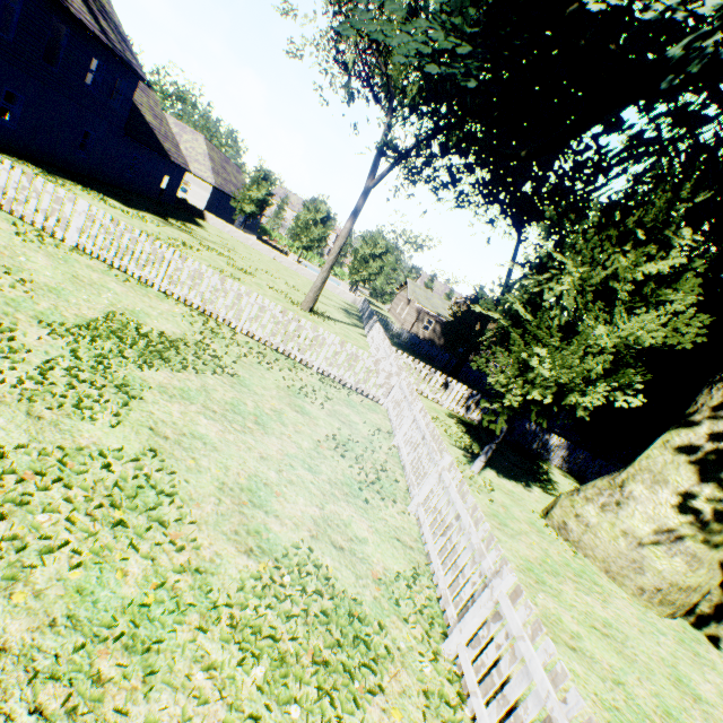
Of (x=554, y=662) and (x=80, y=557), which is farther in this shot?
(x=554, y=662)

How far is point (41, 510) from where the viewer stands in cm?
331

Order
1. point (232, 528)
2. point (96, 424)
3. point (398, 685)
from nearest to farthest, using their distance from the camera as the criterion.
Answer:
1. point (398, 685)
2. point (232, 528)
3. point (96, 424)

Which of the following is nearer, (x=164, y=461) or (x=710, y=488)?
(x=164, y=461)

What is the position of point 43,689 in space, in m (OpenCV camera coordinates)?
(-2.05, 2.11, 2.33)

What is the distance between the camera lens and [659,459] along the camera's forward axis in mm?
8820

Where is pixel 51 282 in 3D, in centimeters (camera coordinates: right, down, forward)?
(-634, -161, 739)

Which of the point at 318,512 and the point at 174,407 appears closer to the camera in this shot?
the point at 318,512

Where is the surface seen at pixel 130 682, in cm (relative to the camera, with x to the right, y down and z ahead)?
(-164, 228, 257)

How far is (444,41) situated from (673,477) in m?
15.6

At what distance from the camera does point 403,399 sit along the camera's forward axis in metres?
10.1

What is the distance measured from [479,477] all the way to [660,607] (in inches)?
177

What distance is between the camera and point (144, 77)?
22.7 meters

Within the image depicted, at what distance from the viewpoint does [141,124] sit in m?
26.6

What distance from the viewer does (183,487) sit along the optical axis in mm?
4398

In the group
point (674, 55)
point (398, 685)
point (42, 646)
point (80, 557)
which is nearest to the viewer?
point (42, 646)

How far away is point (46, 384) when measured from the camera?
187 inches

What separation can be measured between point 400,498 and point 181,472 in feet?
13.0

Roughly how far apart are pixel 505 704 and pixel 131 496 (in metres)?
4.18

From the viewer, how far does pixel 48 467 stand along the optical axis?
3.67m

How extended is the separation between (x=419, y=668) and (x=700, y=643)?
27.9 feet

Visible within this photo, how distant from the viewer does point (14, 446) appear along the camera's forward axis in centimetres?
373

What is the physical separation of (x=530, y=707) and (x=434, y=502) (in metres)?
3.06
